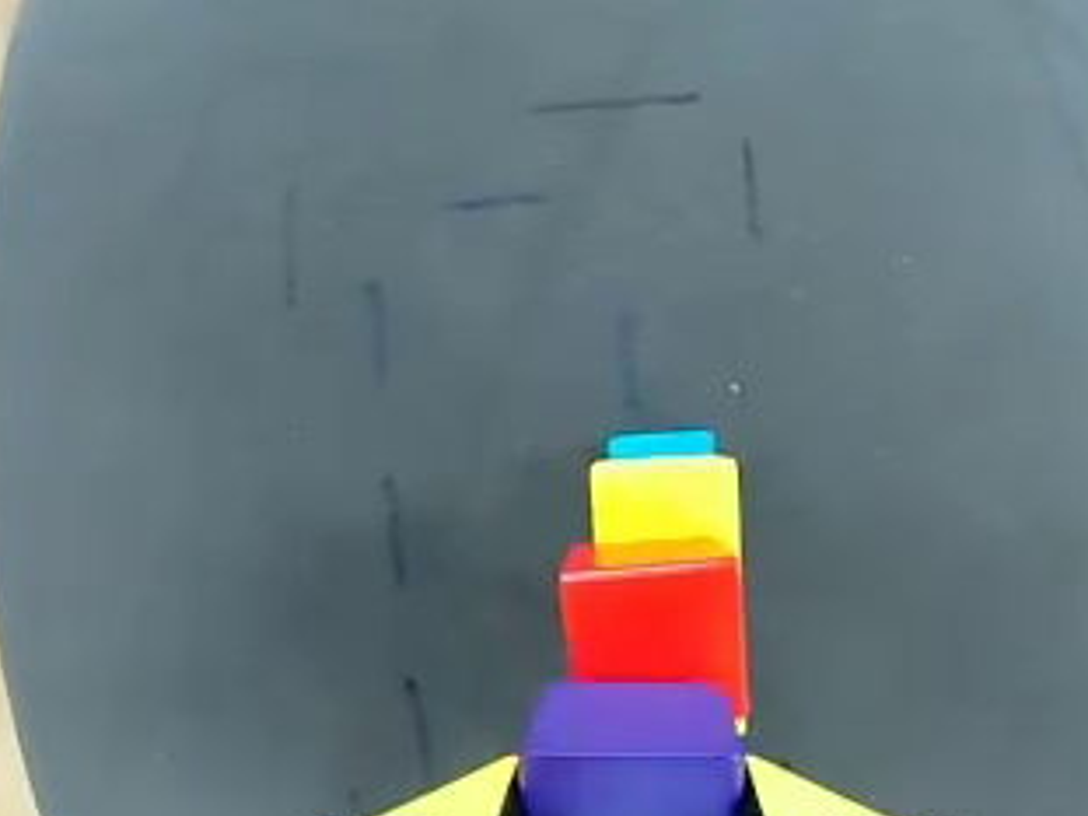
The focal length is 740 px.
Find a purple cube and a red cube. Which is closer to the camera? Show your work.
Purple cube: pixel (631, 779), depth ≈ 9.2 cm
Red cube: pixel (652, 611), depth ≈ 12.5 cm
Comparison: 9.2 < 12.5
Answer: purple cube
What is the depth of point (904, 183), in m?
0.234
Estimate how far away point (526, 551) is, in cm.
24.3
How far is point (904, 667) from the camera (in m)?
0.248
